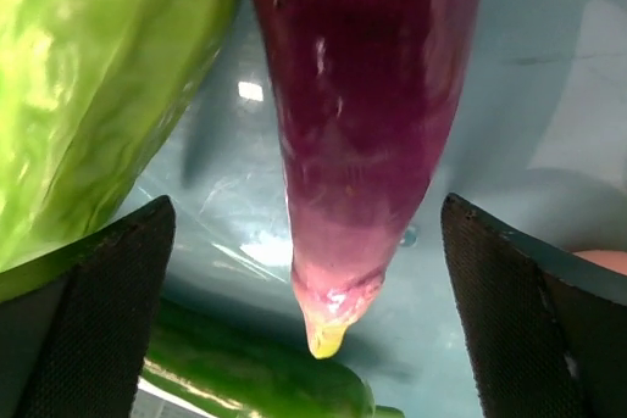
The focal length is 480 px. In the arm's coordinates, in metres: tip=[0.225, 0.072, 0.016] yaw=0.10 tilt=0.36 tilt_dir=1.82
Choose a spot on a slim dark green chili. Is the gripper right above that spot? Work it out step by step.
Slim dark green chili: pixel (259, 389)
Spot straight below the gripper: (300, 199)
Offset right in the picture ≈ -0.014 m
Offset up in the picture ≈ -0.071 m
Picture right, in the arm's axes = (cos(yaw), sin(yaw)) = (cos(0.10), sin(0.10)) = (0.995, 0.100)
Picture up, in the arm's axes = (-sin(yaw), cos(yaw)) = (-0.100, 0.995)
Move = offset right × picture right + offset up × picture up = -0.014 × (0.995, 0.100) + (-0.071) × (-0.100, 0.995) = (-0.007, -0.072) m
Goal = tip + move = (0.225, 0.072) + (-0.007, -0.072) = (0.218, 0.000) m
Length of the move = √((-0.007)² + (-0.072)²) = 0.072 m
Lined up (within 0.02 m)? 0.072 ≥ 0.02, so no
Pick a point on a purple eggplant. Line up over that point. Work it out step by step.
Purple eggplant: pixel (356, 60)
Spot straight below the gripper: (300, 199)
Offset right in the picture ≈ 0.013 m
Offset up in the picture ≈ 0.061 m
Picture right, in the arm's axes = (cos(yaw), sin(yaw)) = (cos(0.10), sin(0.10)) = (0.995, 0.100)
Picture up, in the arm's axes = (-sin(yaw), cos(yaw)) = (-0.100, 0.995)
Move = offset right × picture right + offset up × picture up = 0.013 × (0.995, 0.100) + 0.061 × (-0.100, 0.995) = (0.007, 0.062) m
Goal = tip + move = (0.225, 0.072) + (0.007, 0.062) = (0.232, 0.134) m
Length of the move = √(0.007² + 0.062²) = 0.062 m
Already lined up (within 0.02 m)? 0.062 ≥ 0.02, so no
